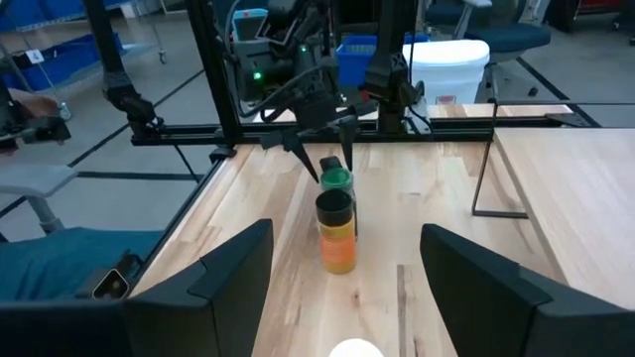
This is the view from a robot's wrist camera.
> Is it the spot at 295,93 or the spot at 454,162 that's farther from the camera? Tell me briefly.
The spot at 454,162, it's more distant.
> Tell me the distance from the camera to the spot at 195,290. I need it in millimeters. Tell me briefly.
61 mm, roughly.
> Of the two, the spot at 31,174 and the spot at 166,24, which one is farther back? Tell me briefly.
The spot at 166,24, by depth.
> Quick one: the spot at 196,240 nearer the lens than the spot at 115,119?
yes
